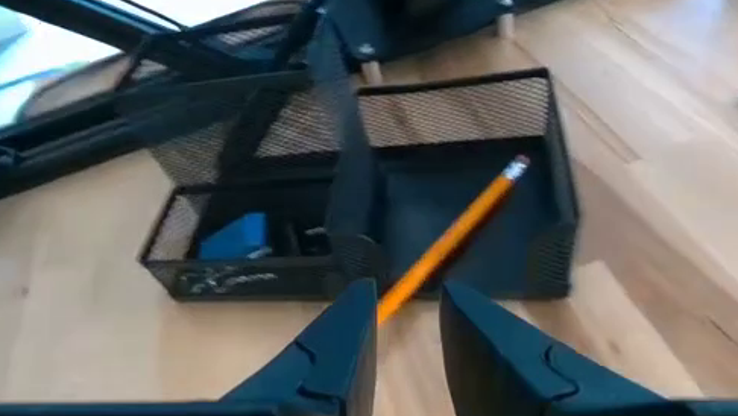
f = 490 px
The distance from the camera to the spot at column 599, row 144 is 27.8 centimeters.
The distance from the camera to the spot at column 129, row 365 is 24.6 centimeters.
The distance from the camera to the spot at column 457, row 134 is 30.0 centimeters.
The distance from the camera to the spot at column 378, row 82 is 36.1 centimeters.
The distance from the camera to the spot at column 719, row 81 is 29.2 centimeters.
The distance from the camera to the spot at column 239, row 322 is 24.9 centimeters.
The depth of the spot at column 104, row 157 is 36.6 centimeters.
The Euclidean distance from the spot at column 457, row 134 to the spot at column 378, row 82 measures 9.0 centimeters.
